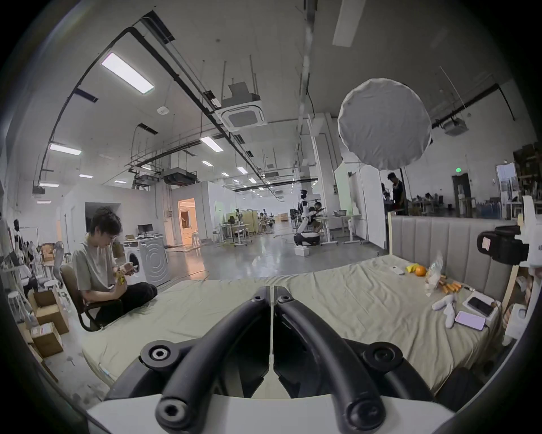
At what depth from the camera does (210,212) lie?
7.043 m

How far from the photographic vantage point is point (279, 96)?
15.864ft

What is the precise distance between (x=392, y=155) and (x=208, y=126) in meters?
5.710

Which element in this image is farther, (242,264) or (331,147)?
(331,147)

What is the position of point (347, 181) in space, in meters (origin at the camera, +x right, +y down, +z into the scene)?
(2.078, -0.983, 4.026)

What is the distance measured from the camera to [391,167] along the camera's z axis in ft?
3.918

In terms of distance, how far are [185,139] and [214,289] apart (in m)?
7.334

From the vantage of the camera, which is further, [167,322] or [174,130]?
[174,130]

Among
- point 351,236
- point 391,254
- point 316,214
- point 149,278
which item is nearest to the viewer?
point 391,254

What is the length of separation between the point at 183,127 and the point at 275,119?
159.71 inches

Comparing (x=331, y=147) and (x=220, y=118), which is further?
(x=331, y=147)

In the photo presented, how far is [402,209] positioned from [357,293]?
12.170 feet

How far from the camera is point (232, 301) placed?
915 mm

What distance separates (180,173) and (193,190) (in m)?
1.187

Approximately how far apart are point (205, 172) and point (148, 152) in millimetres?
3332

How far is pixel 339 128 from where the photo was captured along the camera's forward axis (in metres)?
1.223

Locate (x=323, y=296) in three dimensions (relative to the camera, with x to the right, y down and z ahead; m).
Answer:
(0.301, 0.460, 0.832)

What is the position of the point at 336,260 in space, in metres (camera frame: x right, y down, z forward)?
(1.201, 0.801, 2.756)

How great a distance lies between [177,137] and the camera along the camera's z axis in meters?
6.049

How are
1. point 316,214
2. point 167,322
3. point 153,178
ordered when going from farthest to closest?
point 153,178
point 316,214
point 167,322

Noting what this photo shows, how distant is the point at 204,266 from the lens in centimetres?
362.8

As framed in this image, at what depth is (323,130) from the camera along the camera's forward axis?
19.526ft

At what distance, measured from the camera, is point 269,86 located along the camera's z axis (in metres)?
4.301
